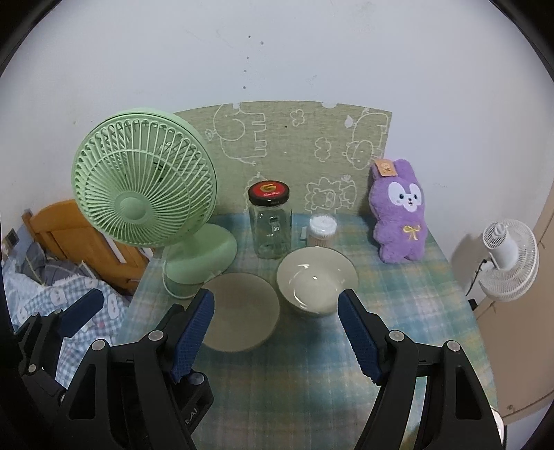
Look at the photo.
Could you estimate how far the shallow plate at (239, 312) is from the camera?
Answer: 11.7 in, roughly.
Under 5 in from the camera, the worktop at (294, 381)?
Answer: no
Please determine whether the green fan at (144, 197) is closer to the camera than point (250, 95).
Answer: yes
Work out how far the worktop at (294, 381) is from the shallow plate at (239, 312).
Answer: Approximately 5.2 in.
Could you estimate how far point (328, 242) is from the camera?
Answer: About 15.8 in from the camera.
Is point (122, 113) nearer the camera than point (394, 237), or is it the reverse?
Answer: Looks like point (122, 113).
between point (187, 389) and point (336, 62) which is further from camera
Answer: Point (336, 62) is the farther one.
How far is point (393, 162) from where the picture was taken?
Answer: About 16.0 in from the camera.
